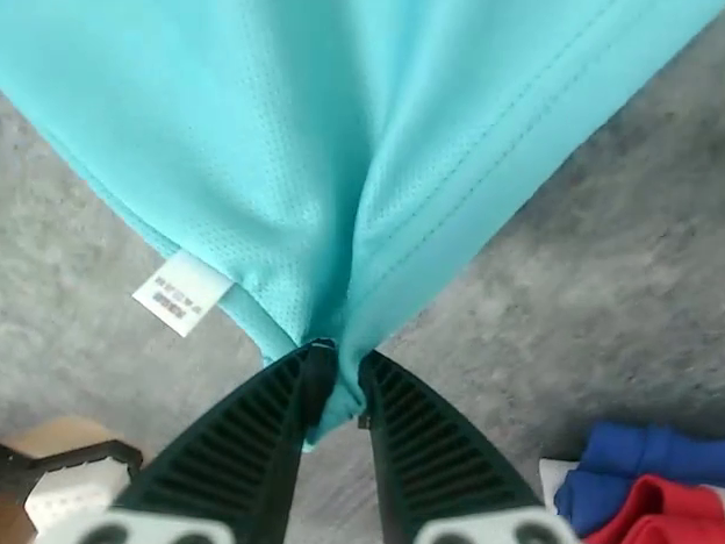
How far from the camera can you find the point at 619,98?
0.124 m

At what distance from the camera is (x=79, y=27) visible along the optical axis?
13.5 centimetres

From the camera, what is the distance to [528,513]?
7.6 centimetres

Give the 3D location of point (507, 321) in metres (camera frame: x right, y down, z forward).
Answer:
(0.048, 0.016, 0.173)

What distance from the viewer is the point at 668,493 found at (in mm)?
154

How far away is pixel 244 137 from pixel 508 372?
0.389 ft

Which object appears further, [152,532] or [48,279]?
[48,279]

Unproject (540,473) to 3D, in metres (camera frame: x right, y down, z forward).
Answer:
(0.071, 0.080, 0.206)

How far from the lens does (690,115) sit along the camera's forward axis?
128mm

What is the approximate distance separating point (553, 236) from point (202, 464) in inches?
4.44

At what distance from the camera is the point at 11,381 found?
233 mm

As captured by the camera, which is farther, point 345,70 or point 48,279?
point 48,279

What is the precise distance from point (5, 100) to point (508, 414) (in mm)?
196

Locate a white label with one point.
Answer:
(182, 292)

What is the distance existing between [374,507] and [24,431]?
17.0 centimetres

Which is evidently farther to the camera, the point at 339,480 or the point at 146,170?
the point at 339,480

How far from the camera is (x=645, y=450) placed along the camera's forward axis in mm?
170

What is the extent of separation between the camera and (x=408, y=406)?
10.6 cm
